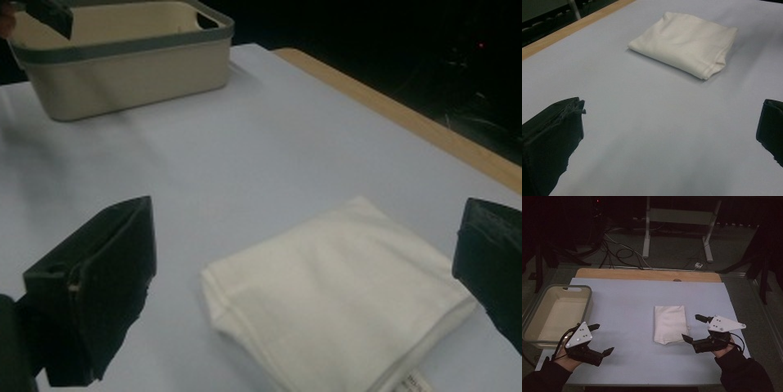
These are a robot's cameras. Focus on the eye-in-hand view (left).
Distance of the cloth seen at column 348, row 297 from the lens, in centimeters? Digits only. 24.0
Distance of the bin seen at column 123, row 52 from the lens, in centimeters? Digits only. 40.5
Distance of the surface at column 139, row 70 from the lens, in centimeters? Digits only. 43.4
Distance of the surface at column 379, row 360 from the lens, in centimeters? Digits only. 20.2
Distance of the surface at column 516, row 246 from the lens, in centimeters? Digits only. 7.0
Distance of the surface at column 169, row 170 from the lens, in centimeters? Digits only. 37.5
